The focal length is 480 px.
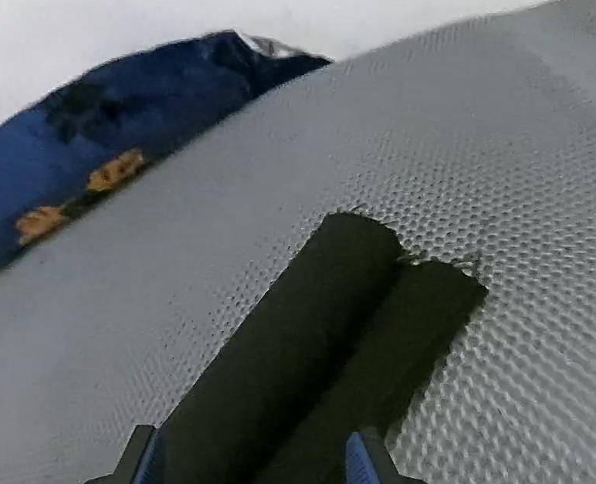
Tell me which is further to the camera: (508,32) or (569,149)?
(508,32)

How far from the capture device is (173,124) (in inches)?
15.48

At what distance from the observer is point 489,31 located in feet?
1.11

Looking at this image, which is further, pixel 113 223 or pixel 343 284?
pixel 113 223

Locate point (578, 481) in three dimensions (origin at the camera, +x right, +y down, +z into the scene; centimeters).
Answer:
(9.6, 7.4, 12.4)

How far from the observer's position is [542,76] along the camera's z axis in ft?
0.89

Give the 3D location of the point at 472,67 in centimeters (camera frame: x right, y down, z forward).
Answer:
(12.5, -12.7, 31.0)

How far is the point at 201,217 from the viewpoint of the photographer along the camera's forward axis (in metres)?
0.32

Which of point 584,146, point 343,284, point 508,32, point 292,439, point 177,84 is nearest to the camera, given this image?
point 292,439

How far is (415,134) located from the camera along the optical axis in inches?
11.14

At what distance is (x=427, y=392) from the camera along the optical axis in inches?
6.79

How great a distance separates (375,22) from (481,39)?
118 millimetres

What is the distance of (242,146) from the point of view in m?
0.36

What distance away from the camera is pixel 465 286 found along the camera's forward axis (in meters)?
0.19

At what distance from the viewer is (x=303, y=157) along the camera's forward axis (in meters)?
0.32

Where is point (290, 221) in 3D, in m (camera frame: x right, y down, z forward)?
(-0.004, -0.012, 0.276)

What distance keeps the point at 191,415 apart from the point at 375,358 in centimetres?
7.4

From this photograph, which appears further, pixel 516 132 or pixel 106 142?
pixel 106 142

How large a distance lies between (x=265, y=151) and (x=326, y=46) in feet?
0.52

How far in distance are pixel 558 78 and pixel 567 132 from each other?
61mm

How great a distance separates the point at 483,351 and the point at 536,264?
1.89 inches

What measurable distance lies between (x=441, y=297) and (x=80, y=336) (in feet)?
0.78

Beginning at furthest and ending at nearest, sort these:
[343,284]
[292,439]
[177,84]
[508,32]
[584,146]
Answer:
[177,84], [508,32], [584,146], [343,284], [292,439]
